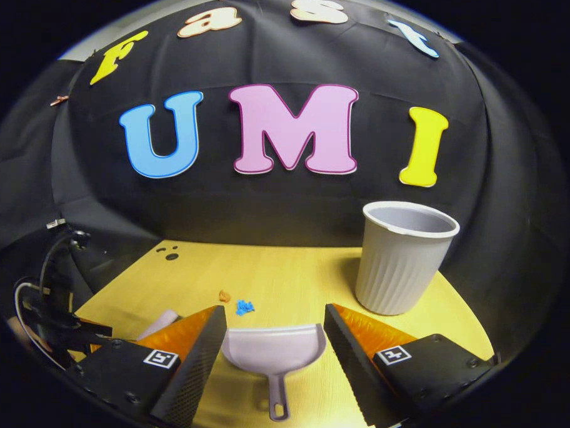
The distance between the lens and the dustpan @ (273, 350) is 293 mm.
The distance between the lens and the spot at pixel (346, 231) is 672 mm.
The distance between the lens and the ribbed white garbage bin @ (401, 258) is 314 mm.
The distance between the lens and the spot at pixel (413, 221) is 430 mm.
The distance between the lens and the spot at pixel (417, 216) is 421 mm.
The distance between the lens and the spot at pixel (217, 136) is 531 mm.
